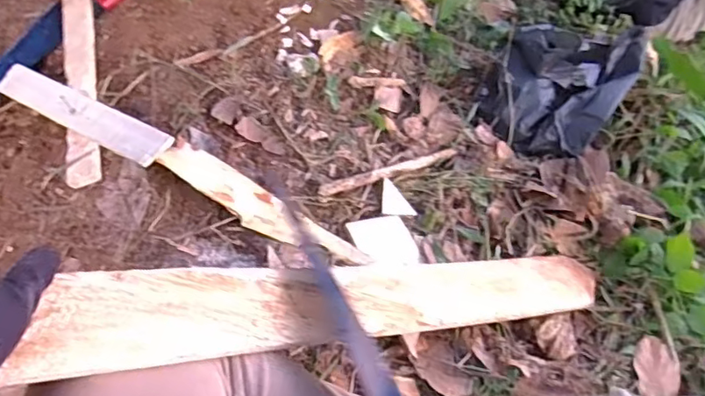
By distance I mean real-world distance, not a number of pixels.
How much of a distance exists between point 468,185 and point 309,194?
0.849ft

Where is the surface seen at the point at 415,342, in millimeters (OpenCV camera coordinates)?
(82, 188, 738)

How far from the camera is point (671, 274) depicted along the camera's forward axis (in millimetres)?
877

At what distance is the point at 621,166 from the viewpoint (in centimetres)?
103.9

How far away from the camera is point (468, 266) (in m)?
0.766

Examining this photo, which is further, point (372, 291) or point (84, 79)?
point (84, 79)

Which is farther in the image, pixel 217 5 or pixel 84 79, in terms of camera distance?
pixel 217 5

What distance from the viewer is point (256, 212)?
30.73 inches

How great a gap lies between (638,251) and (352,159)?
471 mm

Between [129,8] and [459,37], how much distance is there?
605 millimetres

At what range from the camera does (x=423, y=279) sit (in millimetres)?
703

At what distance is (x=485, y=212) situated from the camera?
89.8cm

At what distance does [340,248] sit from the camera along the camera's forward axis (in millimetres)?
790

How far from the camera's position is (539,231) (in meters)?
0.895

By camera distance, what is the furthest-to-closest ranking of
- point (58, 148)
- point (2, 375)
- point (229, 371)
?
point (58, 148), point (229, 371), point (2, 375)

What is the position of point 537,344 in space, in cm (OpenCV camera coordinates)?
(25.8, 20.5, 78.4)

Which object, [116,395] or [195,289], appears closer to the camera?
[116,395]

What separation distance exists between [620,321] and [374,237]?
1.320ft

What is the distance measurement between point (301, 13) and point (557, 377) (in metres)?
0.718

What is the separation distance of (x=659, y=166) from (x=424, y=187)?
0.499 meters

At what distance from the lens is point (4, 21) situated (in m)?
1.002

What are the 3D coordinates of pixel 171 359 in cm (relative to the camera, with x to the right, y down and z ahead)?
(-15.1, 13.5, 47.7)

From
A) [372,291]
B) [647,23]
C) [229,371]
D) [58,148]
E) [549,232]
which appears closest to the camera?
[229,371]
